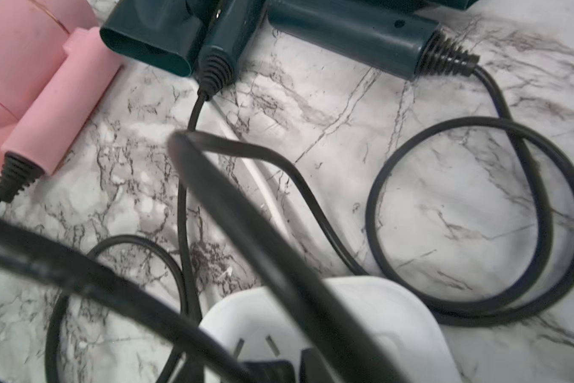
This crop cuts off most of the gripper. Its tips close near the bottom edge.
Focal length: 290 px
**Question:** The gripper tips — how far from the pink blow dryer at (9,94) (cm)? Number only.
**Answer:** 24.9

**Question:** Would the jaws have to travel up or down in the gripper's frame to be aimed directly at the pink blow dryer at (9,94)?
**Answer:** up

